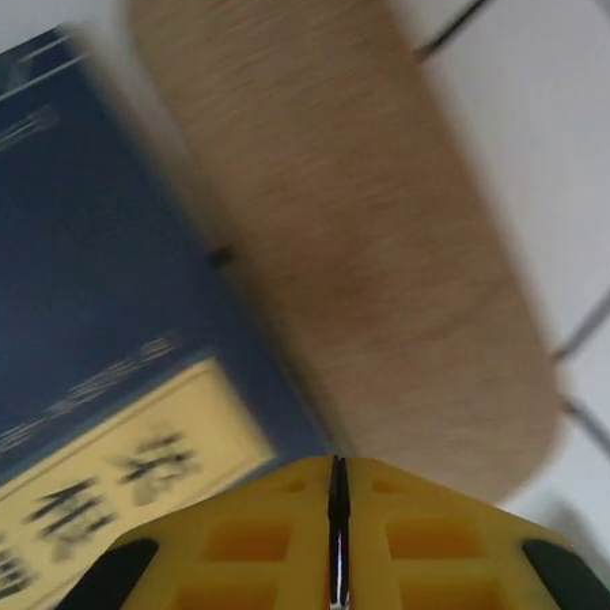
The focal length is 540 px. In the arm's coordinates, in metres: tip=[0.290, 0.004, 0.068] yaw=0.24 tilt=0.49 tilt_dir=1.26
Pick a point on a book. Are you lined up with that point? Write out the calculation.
Book: at (94, 386)
Where the gripper would land: (287, 408)
Offset right in the picture ≈ -0.049 m
Offset up in the picture ≈ 0.008 m
Picture right, in the arm's axes = (cos(yaw), sin(yaw)) = (cos(0.24), sin(0.24)) = (0.971, 0.238)
Picture up, in the arm's axes = (-sin(yaw), cos(yaw)) = (-0.238, 0.971)
Move = offset right × picture right + offset up × picture up = -0.049 × (0.971, 0.238) + 0.008 × (-0.238, 0.971) = (-0.049, -0.004) m
Target = tip + move = (0.290, 0.004) + (-0.049, -0.004) = (0.241, 0.000) m
Length of the move = √((-0.049)² + (-0.004)²) = 0.049 m
Lined up (within 0.02 m)? 0.049 ≥ 0.02, so no
